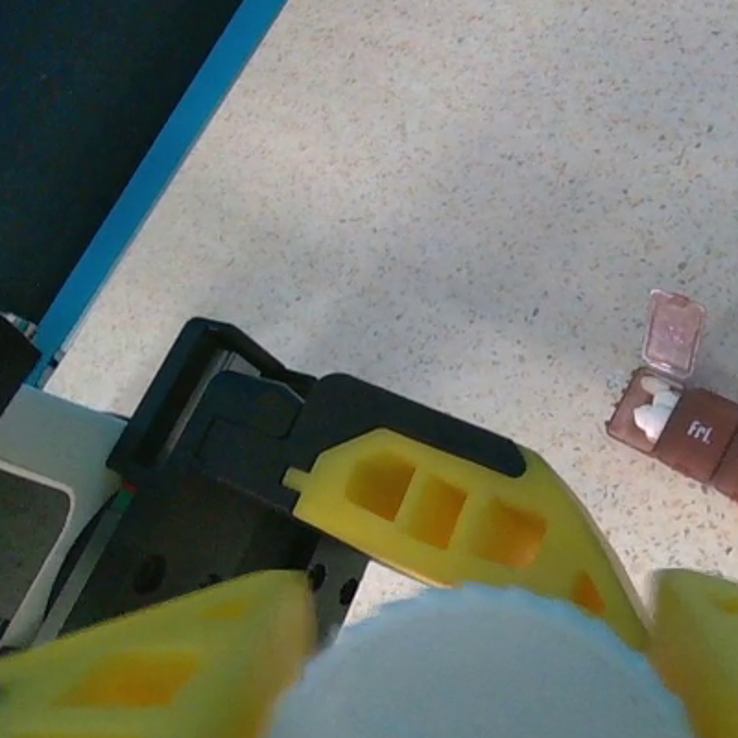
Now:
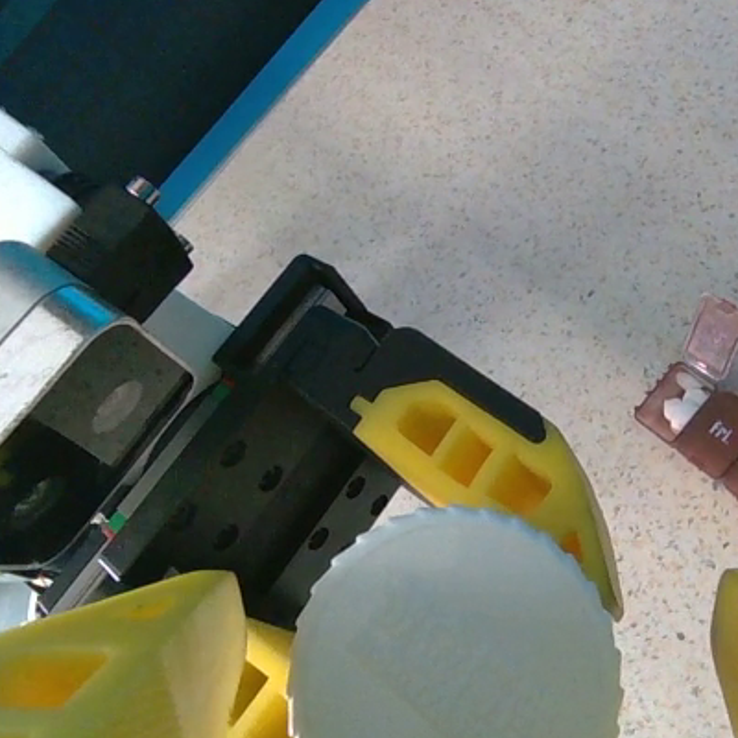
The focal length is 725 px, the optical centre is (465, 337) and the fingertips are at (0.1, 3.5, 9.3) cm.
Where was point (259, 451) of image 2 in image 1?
[184, 562]
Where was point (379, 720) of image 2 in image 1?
out of view
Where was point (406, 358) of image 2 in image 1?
[341, 411]
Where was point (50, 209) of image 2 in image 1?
out of view
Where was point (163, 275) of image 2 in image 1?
[0, 373]
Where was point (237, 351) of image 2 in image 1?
[135, 448]
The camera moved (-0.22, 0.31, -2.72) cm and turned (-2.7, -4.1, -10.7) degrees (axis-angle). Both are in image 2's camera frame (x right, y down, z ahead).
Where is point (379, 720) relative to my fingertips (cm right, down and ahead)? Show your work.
Match in image 1: out of view, so can't triangulate
Depth by eye ≈ 8.5 cm
Right of the camera = (x - centre x) · depth / focal length = (379 - 465) · 8.5 / 725 = -1.0 cm
Down from the camera = (y - centre y) · depth / focal length = (720 - 337) · 8.5 / 725 = 4.5 cm
From the fingertips = (right, down, depth) - fingertips = (-1.0, 4.5, 8.5) - (0.1, 3.5, 9.3) = (-1.1, 1.0, -0.8) cm
Would the fingertips close on that exact spot? yes
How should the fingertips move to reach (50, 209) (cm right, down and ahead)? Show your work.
Match in image 1: out of view, so can't triangulate
Depth by eye ≈ 11.2 cm
Right of the camera = (x - centre x) · depth / focal length = (50 - 465) · 11.2 / 725 = -6.4 cm
Down from the camera = (y - centre y) · depth / focal length = (209 - 337) · 11.2 / 725 = -2.0 cm
From the fingertips = (right, down, depth) - fingertips = (-6.4, -2.0, 11.2) - (0.1, 3.5, 9.3) = (-6.5, -5.5, 1.9) cm
Would the fingertips close on that exact spot? no
